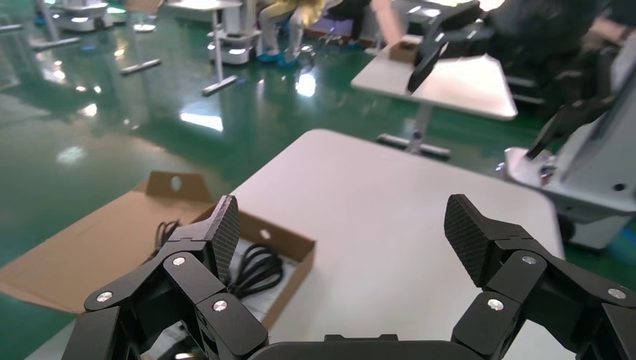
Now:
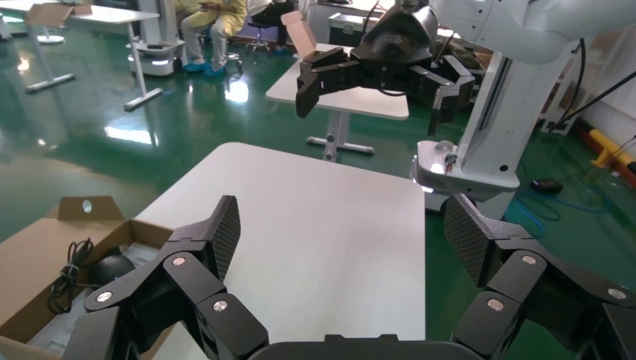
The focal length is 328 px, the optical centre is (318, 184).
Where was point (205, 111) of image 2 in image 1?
[274, 101]
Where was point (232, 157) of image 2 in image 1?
[318, 144]
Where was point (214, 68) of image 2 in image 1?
[288, 59]
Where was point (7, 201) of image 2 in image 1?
[96, 172]
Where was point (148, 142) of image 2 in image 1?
[218, 128]
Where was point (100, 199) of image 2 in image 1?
[189, 177]
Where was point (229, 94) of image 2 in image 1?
[298, 87]
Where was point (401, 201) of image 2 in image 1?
[522, 215]
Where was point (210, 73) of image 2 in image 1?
[283, 64]
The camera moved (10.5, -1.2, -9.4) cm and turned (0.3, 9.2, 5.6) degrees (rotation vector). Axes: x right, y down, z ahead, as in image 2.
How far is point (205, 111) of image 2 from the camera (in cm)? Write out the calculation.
In image 1: (274, 101)
Lens distortion: small
With the camera's turn undone = (274, 101) rotated by (-0.3, -9.2, -5.6) degrees = (211, 107)
Parallax in x = 211 - 205 = 6 px, too small to triangulate
Depth: about 298.3 cm
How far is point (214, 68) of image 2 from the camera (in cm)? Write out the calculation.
In image 1: (288, 59)
Lens distortion: small
With the camera's turn undone = (288, 59) rotated by (-0.3, -9.2, -5.6) degrees = (221, 63)
Parallax in x = 221 - 214 = 7 px, too small to triangulate
Depth: about 374.3 cm
